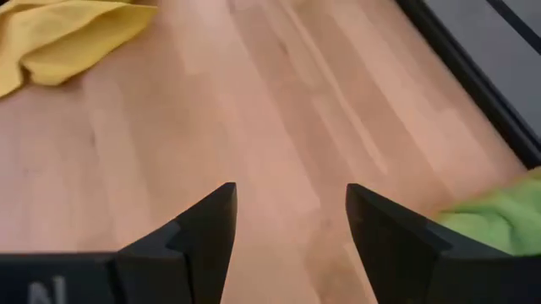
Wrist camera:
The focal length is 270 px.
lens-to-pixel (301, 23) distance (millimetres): 415
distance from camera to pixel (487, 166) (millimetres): 326
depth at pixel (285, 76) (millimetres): 383
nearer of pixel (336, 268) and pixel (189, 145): pixel (336, 268)
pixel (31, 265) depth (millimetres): 36
